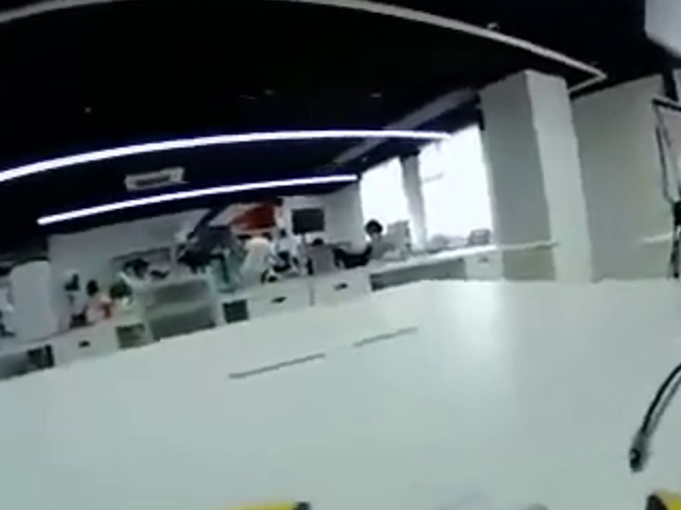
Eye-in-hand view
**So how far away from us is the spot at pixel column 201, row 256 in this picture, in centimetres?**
About 616 cm.

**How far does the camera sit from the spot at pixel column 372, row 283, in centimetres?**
Roughly 319 cm.

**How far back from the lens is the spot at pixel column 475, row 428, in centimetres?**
28 cm from the camera.

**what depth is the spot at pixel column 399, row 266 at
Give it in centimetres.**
The camera is 327 cm from the spot at pixel column 399, row 266.

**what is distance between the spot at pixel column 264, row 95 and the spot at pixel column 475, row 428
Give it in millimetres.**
Just about 4635 mm.

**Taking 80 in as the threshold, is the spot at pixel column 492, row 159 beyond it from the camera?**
Yep

